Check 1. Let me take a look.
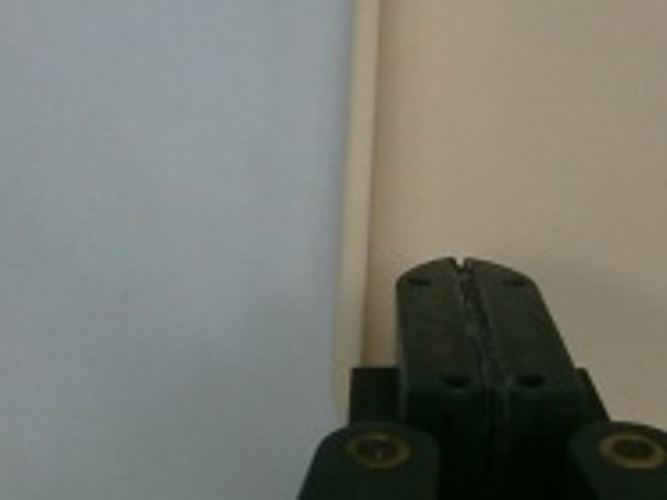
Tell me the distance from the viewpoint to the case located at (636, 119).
Around 120 millimetres
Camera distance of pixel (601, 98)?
Around 122 millimetres
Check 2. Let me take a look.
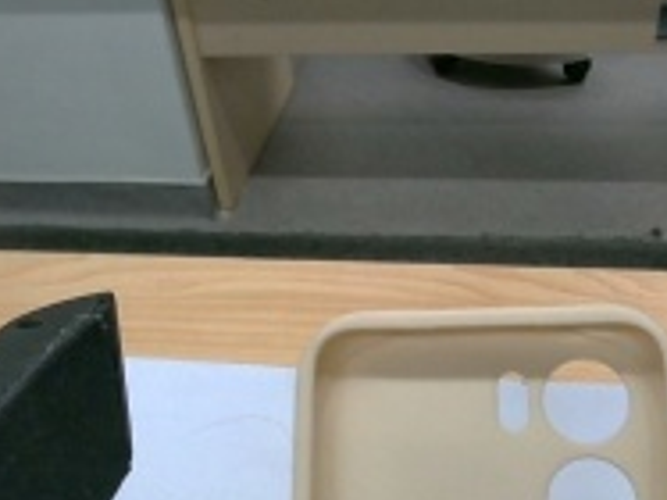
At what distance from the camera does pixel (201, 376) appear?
Around 313 millimetres
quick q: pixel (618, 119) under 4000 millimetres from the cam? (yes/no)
Yes
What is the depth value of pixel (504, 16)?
Around 1261 millimetres
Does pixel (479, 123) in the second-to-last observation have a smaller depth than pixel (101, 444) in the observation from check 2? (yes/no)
No
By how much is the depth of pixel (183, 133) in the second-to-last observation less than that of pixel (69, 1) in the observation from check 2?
1246 millimetres
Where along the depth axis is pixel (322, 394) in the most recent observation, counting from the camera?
Around 170 millimetres
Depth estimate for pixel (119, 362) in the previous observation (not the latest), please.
Around 120 millimetres
